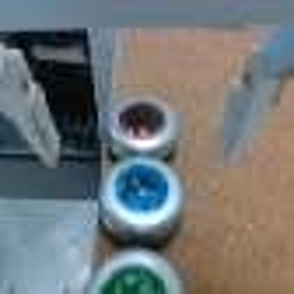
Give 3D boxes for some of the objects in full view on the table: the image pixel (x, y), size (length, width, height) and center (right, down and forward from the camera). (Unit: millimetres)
1. silver green round tin: [141, 201], [65, 62, 44], [-4, 48, 303] mm
2. silver green round tin: [145, 124], [64, 63, 42], [-5, -11, 353] mm

